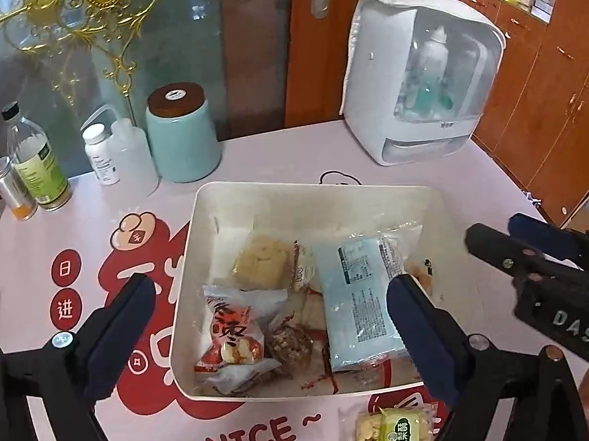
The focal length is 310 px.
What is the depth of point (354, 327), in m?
0.28
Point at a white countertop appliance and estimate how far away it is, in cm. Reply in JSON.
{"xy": [423, 82], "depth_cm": 42.0}
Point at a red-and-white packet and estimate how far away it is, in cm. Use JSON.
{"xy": [235, 334], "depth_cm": 27.3}
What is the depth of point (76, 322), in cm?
31.3
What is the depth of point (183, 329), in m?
0.26
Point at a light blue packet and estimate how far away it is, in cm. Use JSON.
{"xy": [357, 299], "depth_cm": 29.6}
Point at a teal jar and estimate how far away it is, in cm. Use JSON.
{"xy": [181, 136], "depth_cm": 41.9}
